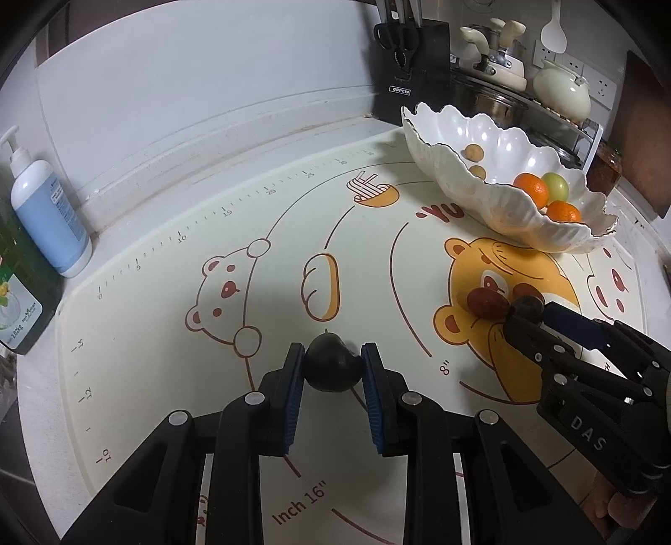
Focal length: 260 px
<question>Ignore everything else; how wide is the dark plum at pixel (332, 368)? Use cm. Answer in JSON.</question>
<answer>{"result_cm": 2.7}</answer>
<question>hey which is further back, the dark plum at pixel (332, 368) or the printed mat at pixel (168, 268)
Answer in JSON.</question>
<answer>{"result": "printed mat"}</answer>
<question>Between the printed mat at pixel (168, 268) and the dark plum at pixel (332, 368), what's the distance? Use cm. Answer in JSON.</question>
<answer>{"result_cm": 16.1}</answer>
